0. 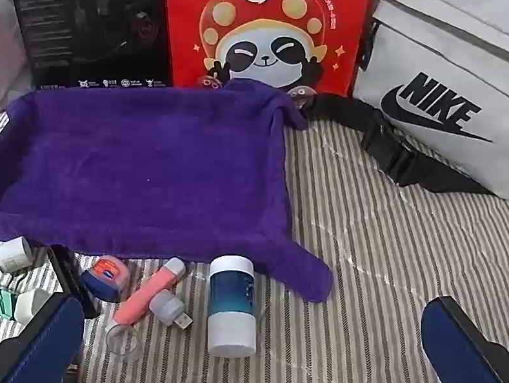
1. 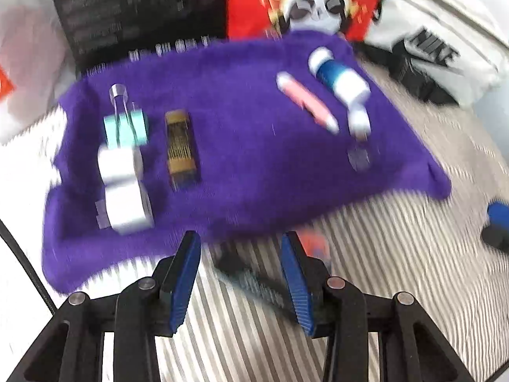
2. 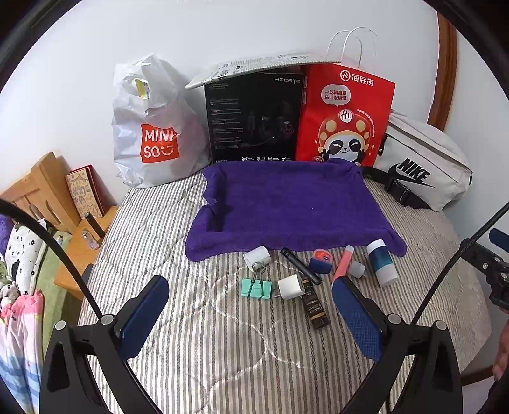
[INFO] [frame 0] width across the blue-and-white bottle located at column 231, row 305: 3.7cm
